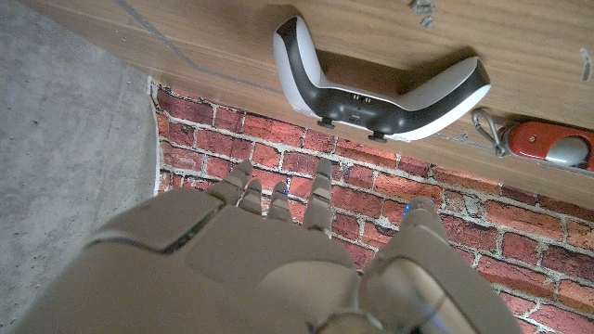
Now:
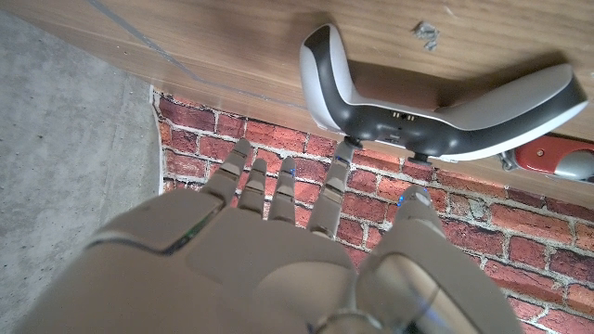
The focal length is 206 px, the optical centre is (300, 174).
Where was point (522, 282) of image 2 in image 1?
[514, 278]
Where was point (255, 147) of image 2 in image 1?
[253, 142]
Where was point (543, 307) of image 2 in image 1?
[535, 302]
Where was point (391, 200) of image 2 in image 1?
[387, 196]
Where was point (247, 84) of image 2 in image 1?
[246, 72]
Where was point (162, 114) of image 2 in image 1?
[160, 106]
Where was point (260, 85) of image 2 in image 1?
[259, 73]
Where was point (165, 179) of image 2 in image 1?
[162, 171]
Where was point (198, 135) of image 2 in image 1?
[195, 129]
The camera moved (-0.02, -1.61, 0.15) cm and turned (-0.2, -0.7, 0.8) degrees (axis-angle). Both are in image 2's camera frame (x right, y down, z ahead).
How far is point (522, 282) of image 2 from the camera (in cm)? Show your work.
Same point in image 1: (514, 278)
Lens distortion: small, but non-square pixels can throw off triangulation
Depth by eye ≈ 50.8 cm
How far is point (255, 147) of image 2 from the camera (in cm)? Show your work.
Same point in image 1: (253, 142)
Lens distortion: small
With the camera's turn undone = (253, 142) rotated by (0.2, 0.7, -0.8) degrees = (255, 142)
Shift in y = 142 − 147 = -5 px, too small to triangulate
Depth by eye ≈ 62.1 cm
